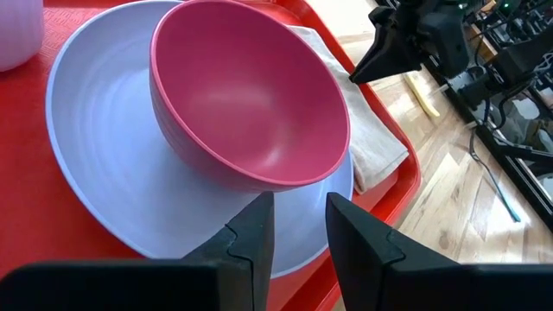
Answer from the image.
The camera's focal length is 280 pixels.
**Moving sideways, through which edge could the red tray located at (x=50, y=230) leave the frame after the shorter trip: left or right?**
Left.

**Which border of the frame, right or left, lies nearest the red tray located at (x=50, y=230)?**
Left.

